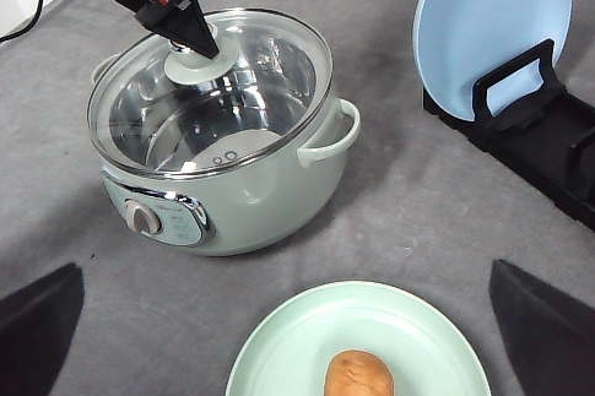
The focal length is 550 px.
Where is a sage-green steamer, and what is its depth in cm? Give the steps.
Location: (253, 204)
Edge pixels: (103, 181), (332, 93)
Size in pixels = √((332 − 103)² + (181 − 93)²) = 245 px
Real size ≈ 22.2 cm
Distance from the camera = focal length × real size ÷ size in pixels = 550 × 22.2 ÷ 245 = 49.8 cm
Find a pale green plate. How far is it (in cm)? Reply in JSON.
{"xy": [276, 370], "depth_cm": 46.0}
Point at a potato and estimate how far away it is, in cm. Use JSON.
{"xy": [358, 394], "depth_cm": 39.8}
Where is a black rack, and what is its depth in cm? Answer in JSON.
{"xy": [583, 162], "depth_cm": 54.1}
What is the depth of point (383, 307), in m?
0.478
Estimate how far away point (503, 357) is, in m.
0.444
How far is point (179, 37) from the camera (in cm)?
47.9
